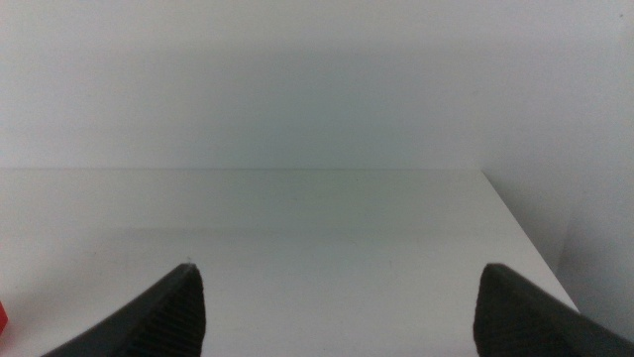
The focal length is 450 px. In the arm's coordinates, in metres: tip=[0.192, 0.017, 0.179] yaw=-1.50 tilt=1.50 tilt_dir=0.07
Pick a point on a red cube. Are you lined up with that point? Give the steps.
Red cube: at (3, 316)
Where the gripper would land if lowered vertically: below the image
Offset right in the image ≈ -0.264 m
Offset up in the image ≈ 0.194 m
Image right, in the arm's axes = (cos(yaw), sin(yaw)) = (cos(-1.50), sin(-1.50)) = (0.071, -0.997)
Image up, in the arm's axes = (-sin(yaw), cos(yaw)) = (0.997, 0.071)
Move = offset right · image right + offset up · image up = -0.264 · (0.071, -0.997) + 0.194 · (0.997, 0.071) = (0.175, 0.277) m
Goal = tip + move = (0.192, 0.017) + (0.175, 0.277) = (0.367, 0.294) m
Distance to move = √(0.175² + 0.277²) = 0.328 m
Lined up (within 0.02 m)? 0.328 ≥ 0.02, so no
